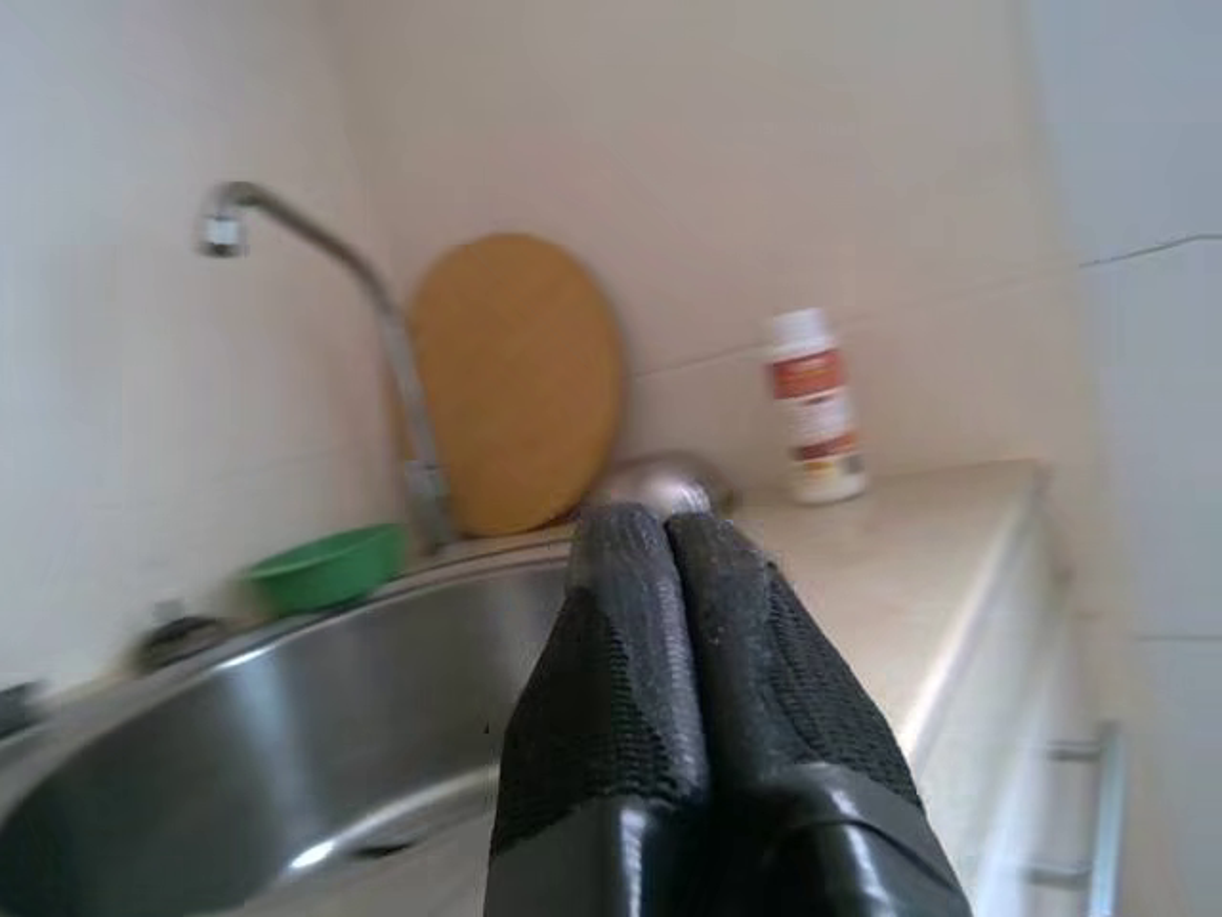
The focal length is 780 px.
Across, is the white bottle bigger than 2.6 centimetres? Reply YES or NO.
YES
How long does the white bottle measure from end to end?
13.3 centimetres
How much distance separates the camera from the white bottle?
53.3 centimetres
